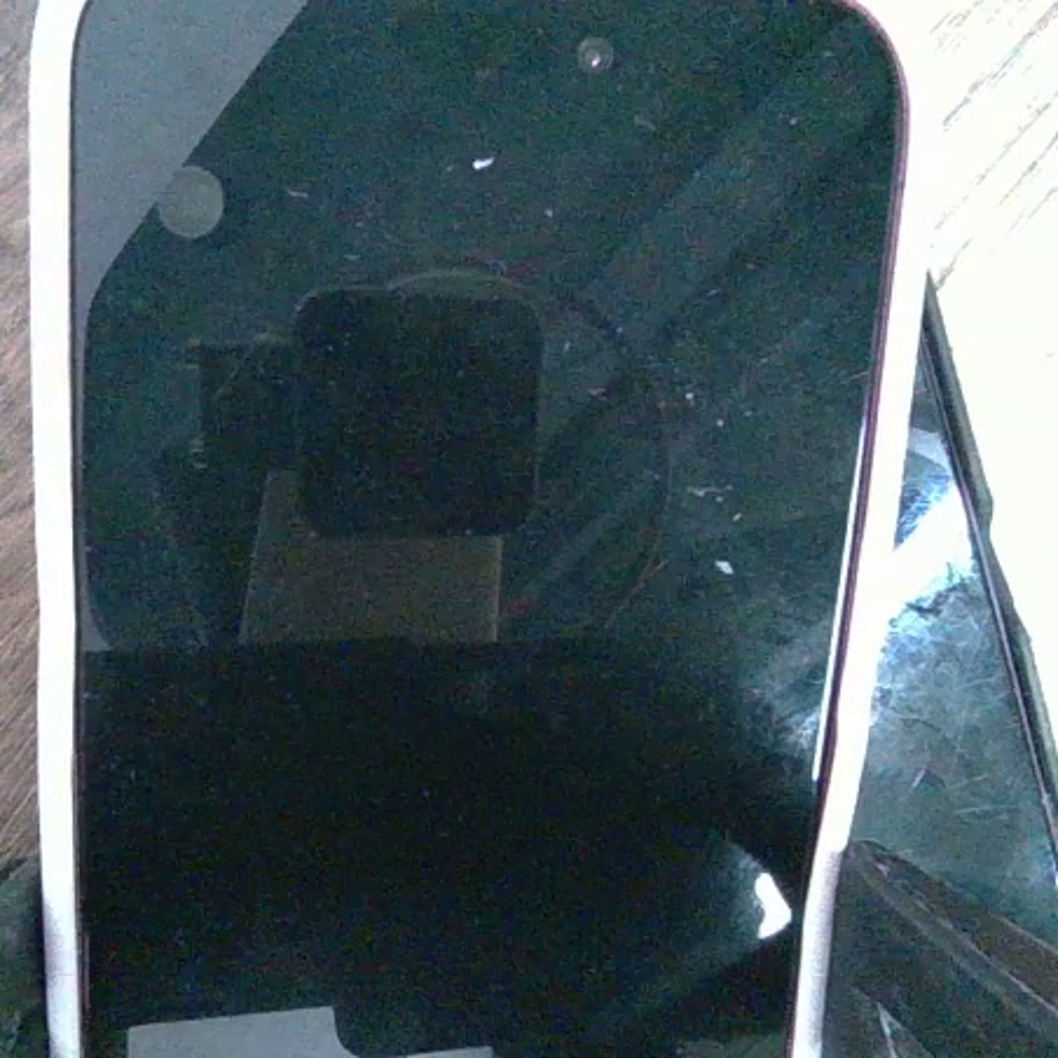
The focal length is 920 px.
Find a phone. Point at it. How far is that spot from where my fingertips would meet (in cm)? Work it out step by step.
Where the fingertips would meet: at (443, 903), depth ≈ 9.5 cm
Phone: at (478, 328), depth ≈ 7.6 cm
Forward = object depth - fingertip depth = 7.6 - 9.5 = -1.9 cm
Right of the fingertips ≈ 0.3 cm
Down from the fingertips ≈ -5.5 cm
Distance = √(forward² + right² + down²) = √((-1.9)² + 0.3² + (-5.5)²) = 5.8 cm
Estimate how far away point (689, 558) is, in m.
0.08
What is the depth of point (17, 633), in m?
0.09
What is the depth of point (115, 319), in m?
0.07
